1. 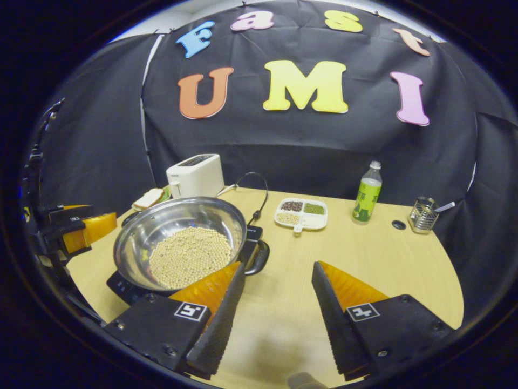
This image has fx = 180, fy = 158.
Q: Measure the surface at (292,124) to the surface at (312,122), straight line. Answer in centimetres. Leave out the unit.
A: 8.4
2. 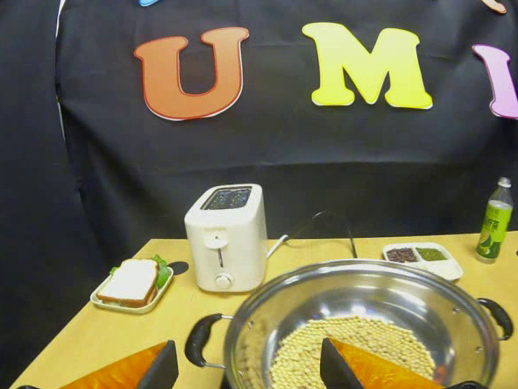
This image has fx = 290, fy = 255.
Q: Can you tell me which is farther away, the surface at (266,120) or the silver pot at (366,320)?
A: surface at (266,120)
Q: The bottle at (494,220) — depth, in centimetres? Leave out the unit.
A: 41.2
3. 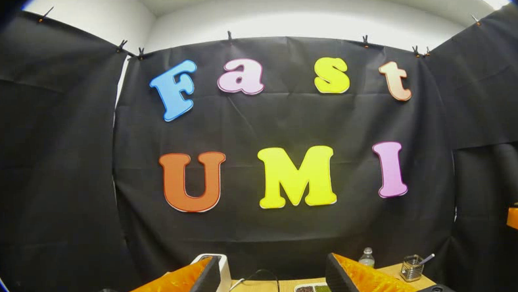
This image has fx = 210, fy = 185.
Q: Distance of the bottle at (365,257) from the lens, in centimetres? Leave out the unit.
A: 53.4
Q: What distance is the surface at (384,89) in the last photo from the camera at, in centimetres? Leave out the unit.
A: 90.4
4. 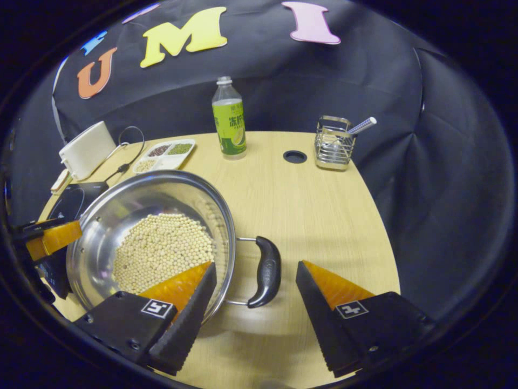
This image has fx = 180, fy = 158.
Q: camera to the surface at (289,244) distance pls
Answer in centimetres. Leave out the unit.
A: 23.5
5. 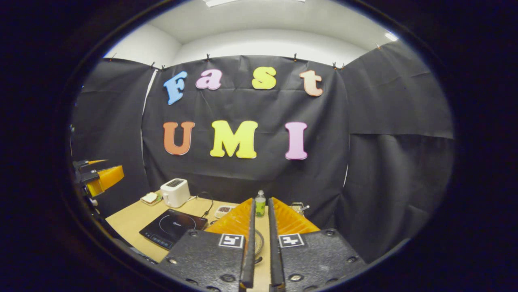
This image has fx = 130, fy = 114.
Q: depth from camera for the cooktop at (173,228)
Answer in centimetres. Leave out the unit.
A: 39.0
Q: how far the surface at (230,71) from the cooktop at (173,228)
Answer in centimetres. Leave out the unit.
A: 130.1
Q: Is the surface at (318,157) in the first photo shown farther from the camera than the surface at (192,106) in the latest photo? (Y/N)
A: N
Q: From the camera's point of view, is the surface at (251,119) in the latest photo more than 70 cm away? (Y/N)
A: Y
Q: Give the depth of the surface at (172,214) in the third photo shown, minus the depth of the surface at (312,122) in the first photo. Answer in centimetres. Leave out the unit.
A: 18.9
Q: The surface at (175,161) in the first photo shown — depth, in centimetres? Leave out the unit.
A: 84.5
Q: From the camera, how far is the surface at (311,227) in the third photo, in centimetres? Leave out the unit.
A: 78.3
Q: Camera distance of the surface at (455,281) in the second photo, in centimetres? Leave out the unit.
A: 41.9
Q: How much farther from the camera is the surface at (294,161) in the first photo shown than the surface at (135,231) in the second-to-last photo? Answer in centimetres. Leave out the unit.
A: 47.3
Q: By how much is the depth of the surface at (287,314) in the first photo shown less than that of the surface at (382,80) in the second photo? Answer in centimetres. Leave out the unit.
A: 36.8
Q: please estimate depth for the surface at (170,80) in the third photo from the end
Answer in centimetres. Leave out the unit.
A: 96.5
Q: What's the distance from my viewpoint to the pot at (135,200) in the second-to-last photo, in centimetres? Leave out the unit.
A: 24.2
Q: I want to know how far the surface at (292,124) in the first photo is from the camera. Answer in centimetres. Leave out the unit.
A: 64.2
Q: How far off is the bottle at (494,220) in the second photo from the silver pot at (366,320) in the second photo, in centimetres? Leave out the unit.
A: 37.4
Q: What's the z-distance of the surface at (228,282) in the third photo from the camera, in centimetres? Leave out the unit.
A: 61.6
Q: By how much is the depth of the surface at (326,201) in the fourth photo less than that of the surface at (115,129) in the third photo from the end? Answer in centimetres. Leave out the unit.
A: 61.8
